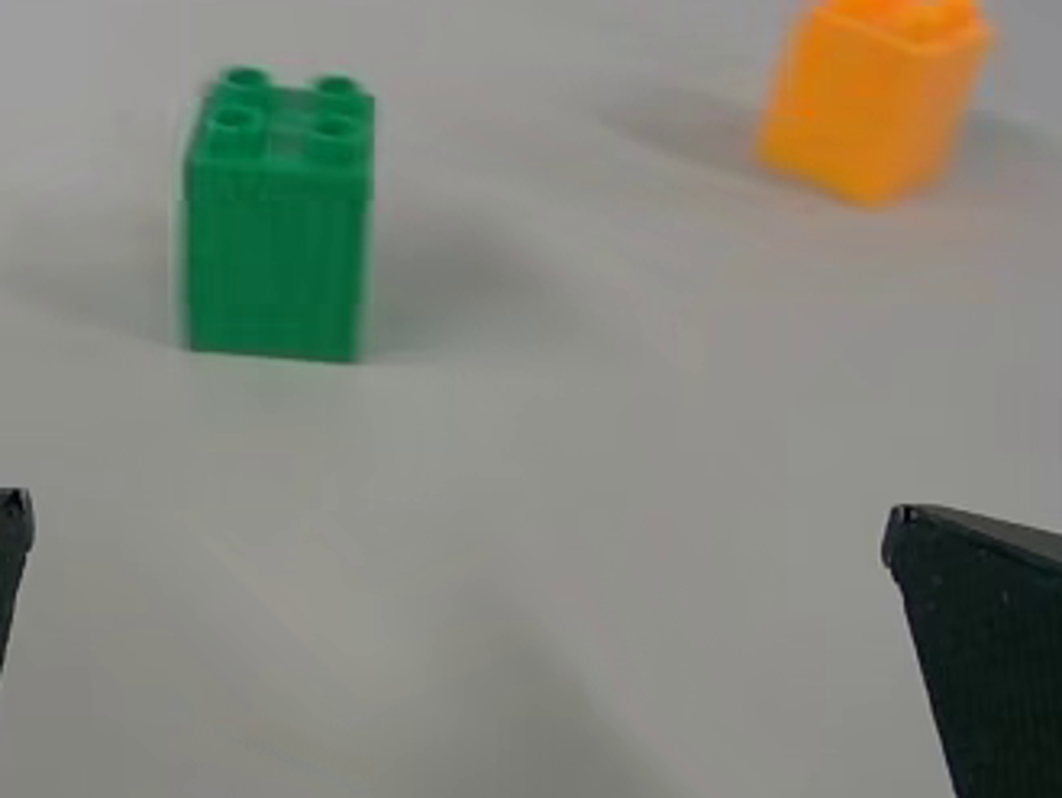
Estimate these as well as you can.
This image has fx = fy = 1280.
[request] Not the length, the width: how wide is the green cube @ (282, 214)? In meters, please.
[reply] The span of the green cube @ (282, 214) from edge to edge is 0.030 meters.
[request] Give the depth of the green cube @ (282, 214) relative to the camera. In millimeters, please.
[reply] The camera sees the green cube @ (282, 214) at a depth of 204 millimeters.
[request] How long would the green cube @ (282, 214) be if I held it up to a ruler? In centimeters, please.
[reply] The longest measurement of the green cube @ (282, 214) is around 4.8 centimeters.
